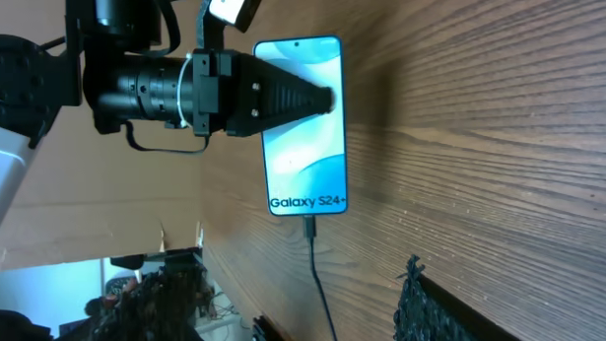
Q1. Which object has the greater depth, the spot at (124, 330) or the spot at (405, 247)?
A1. The spot at (405, 247).

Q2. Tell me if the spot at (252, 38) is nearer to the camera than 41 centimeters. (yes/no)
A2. No.

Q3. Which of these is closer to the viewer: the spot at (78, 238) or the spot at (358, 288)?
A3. The spot at (358, 288).

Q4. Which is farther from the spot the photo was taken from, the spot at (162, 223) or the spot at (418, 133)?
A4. The spot at (162, 223).

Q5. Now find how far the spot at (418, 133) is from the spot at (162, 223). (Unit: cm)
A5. 78.4 centimeters.

